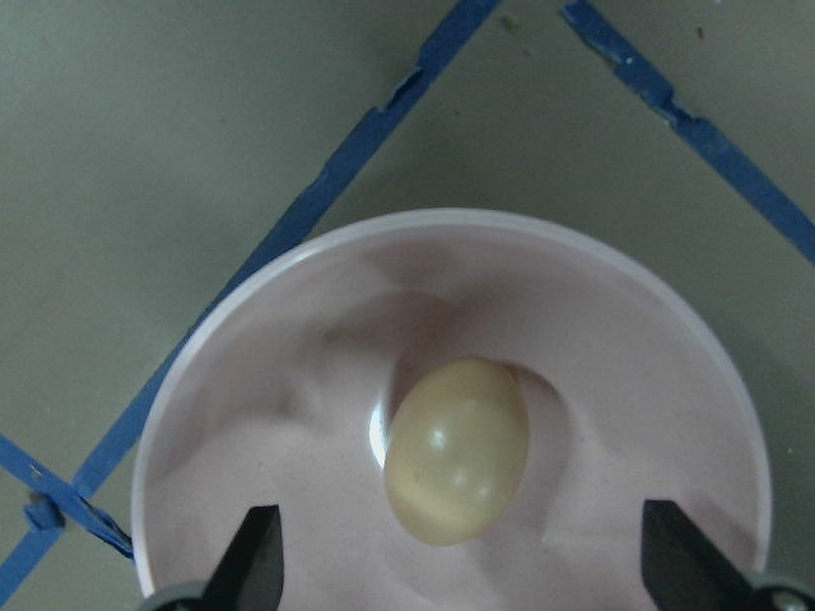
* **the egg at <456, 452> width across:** 4 centimetres
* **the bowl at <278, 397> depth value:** 18 centimetres
